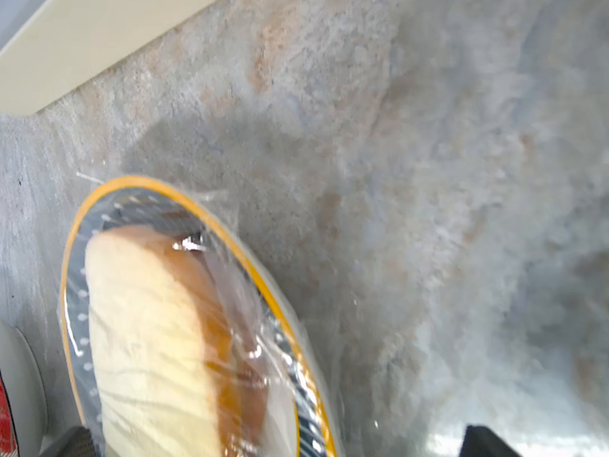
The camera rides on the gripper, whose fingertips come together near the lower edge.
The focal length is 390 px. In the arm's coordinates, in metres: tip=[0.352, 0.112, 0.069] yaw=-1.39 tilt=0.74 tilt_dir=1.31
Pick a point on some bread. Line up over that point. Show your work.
Bread: pixel (162, 347)
Spot straight below the gripper: (392, 355)
Gap right in the picture ≈ -0.082 m
Gap up in the picture ≈ -0.007 m (as if seen from straight overhead; perspective puts the point's pixel above the landing spot)
Picture right, in the arm's axes = (cos(yaw), sin(yaw)) = (cos(-1.39), sin(-1.39)) = (0.180, -0.984)
Picture up, in the arm's axes = (-sin(yaw), cos(yaw)) = (0.984, 0.180)
Move = gap right * picture right + gap up * picture up = -0.082 * (0.180, -0.984) + (-0.007) * (0.984, 0.180) = (-0.022, 0.079) m
Target = tip + move = (0.352, 0.112) + (-0.022, 0.079) = (0.330, 0.191) m
Distance to move = sqrt((-0.022)^2 + 0.079^2) = 0.082 m
Lined up before moving (within 0.02 m)? 0.082 >= 0.02, so no
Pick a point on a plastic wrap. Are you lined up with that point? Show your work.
Plastic wrap: pixel (196, 378)
Spot straight below the gripper: (392, 355)
Gap right in the picture ≈ -0.062 m
Gap up in the picture ≈ -0.014 m
Picture right, in the arm's axes = (cos(yaw), sin(yaw)) = (cos(-1.39), sin(-1.39)) = (0.180, -0.984)
Picture up, in the arm's axes = (-sin(yaw), cos(yaw)) = (0.984, 0.180)
Move = gap right * picture right + gap up * picture up = -0.062 * (0.180, -0.984) + (-0.014) * (0.984, 0.180) = (-0.025, 0.058) m
Target = tip + move = (0.352, 0.112) + (-0.025, 0.058) = (0.327, 0.170) m
Distance to move = sqrt((-0.025)^2 + 0.058^2) = 0.063 m
Lined up (within 0.02 m)? 0.063 >= 0.02, so no
